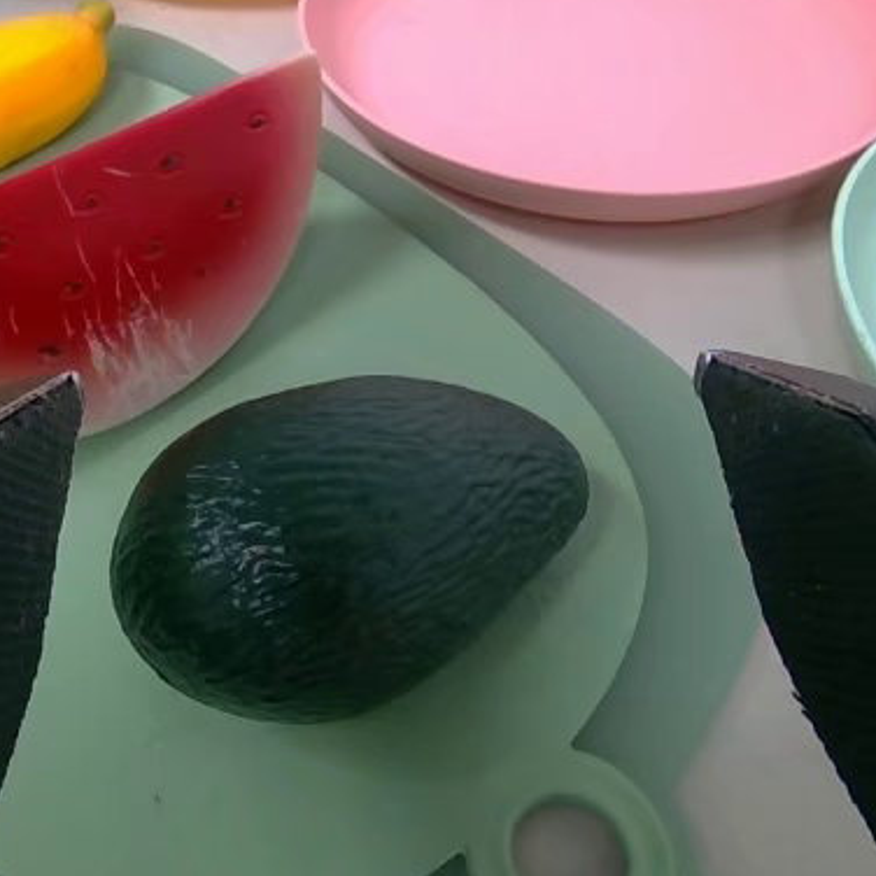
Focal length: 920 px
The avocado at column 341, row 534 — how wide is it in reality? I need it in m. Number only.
0.072
